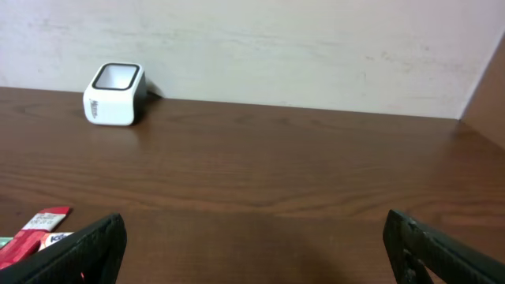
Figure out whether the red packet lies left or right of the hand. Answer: Left.
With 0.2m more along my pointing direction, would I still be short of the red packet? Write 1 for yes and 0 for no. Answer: 0
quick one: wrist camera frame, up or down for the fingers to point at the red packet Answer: Down.
